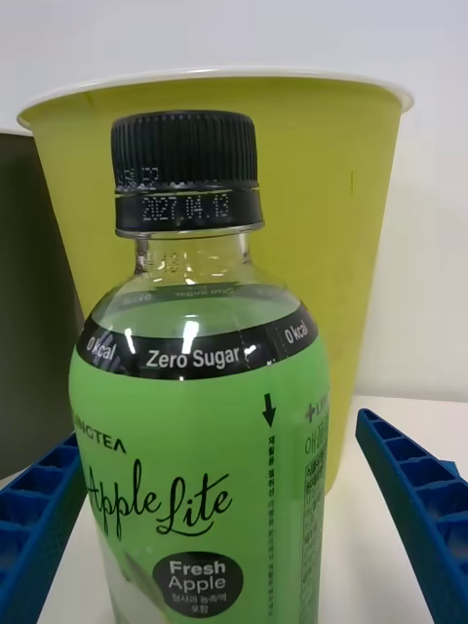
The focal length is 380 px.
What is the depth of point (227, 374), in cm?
6.9
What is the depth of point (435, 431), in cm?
30.6
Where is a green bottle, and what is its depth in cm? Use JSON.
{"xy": [200, 412], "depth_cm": 6.7}
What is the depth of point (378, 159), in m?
0.17
